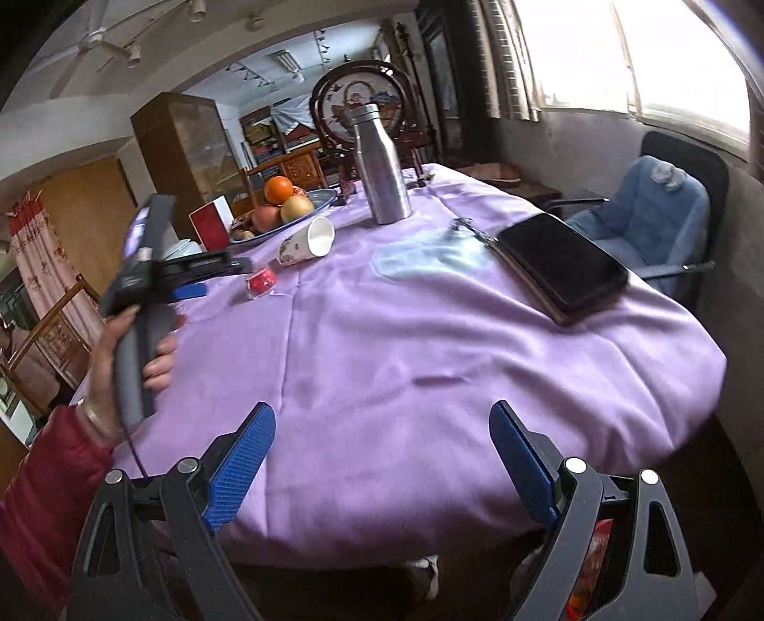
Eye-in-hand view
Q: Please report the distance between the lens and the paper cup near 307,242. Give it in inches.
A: 16.5in
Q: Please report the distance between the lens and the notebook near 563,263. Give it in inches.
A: 9.5in
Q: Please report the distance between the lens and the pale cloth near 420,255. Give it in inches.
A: 14.2in
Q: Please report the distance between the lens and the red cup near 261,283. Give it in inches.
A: 15.9in
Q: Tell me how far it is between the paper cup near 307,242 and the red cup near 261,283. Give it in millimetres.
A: 91mm
